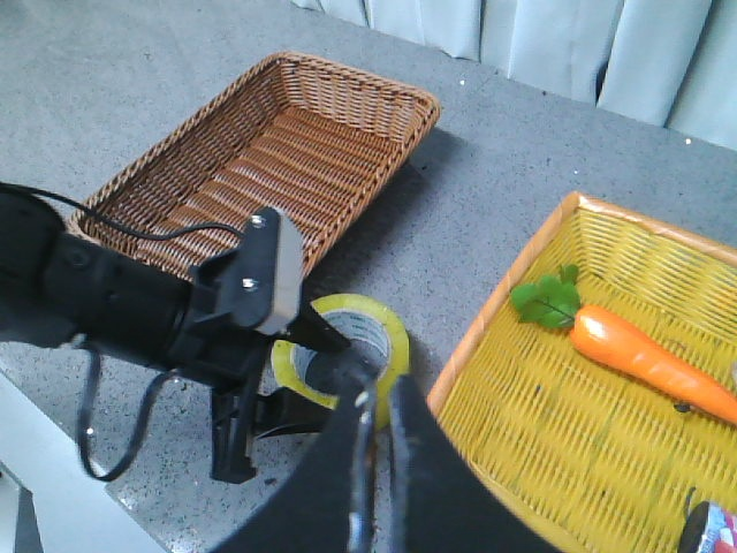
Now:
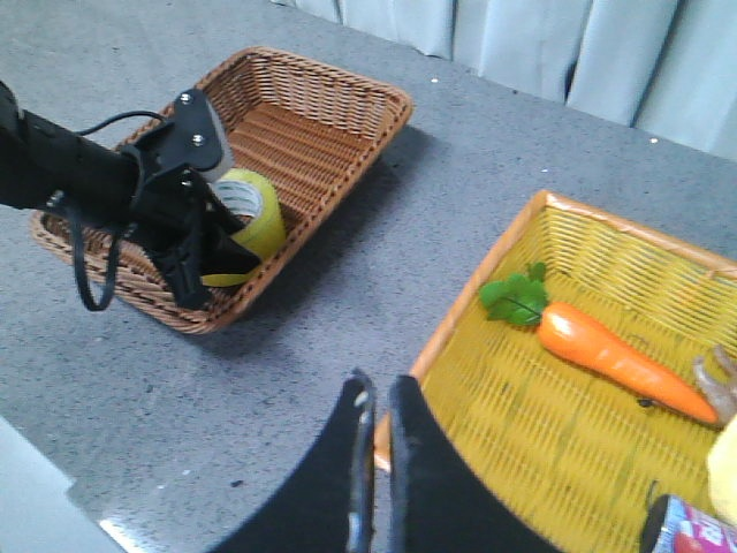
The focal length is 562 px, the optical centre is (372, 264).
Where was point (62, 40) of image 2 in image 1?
[96, 47]
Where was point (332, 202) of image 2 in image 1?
[360, 204]
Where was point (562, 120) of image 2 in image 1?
[593, 121]
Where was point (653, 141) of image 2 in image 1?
[687, 141]
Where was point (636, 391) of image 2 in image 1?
[672, 396]
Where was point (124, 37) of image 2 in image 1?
[156, 43]
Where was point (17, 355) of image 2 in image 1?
[54, 354]
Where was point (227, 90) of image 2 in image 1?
[256, 95]
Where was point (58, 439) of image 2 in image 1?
[93, 437]
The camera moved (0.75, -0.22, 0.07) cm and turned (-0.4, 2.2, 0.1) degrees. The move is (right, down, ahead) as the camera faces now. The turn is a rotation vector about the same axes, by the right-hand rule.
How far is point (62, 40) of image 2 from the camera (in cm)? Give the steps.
Match in image 1: (96, 47)
Lens distortion: small
Corrected for the turn = (96, 47) rotated by (0.4, -2.2, -0.1) degrees = (67, 39)
Disparity in x = 67 - 62 = 5 px, too small to triangulate
Depth ≈ 82.3 cm
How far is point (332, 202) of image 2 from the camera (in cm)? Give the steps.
Match in image 1: (360, 204)
Lens distortion: small
Corrected for the turn = (360, 204) rotated by (0.4, -2.2, -0.1) degrees = (338, 200)
Disparity in x = 338 - 332 = 6 px, too small to triangulate
Depth ≈ 51.1 cm
